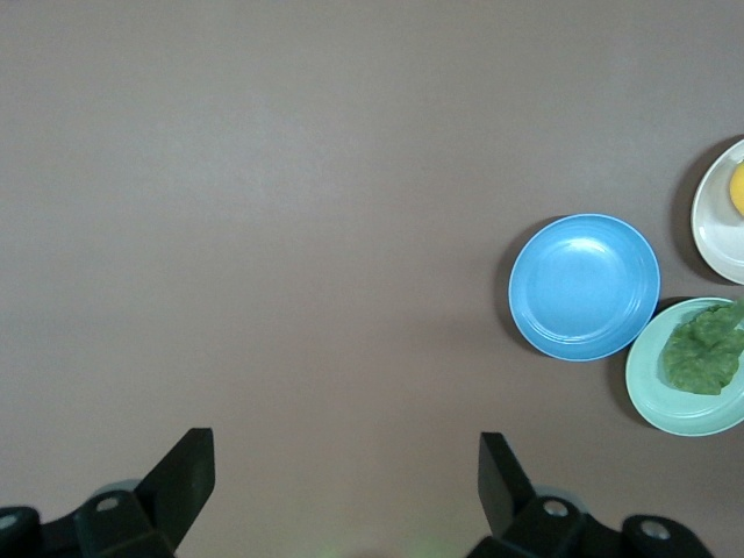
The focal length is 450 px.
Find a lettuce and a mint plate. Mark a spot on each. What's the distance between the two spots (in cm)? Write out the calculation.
Lettuce: at (701, 348), depth ≈ 60.4 cm
Mint plate: at (651, 401), depth ≈ 62.2 cm
Offset across the image ≈ 9.6 cm
Depth offset = 62.2 − 60.4 = 1.8 cm
Straight-line distance = √(offset across the image² + depth offset²) = √(9.6² + 1.8²) = 9.8 cm
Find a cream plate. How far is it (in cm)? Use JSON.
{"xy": [716, 237], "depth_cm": 58.4}
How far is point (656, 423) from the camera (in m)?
0.618
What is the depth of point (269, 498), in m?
0.688
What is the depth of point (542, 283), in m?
0.608
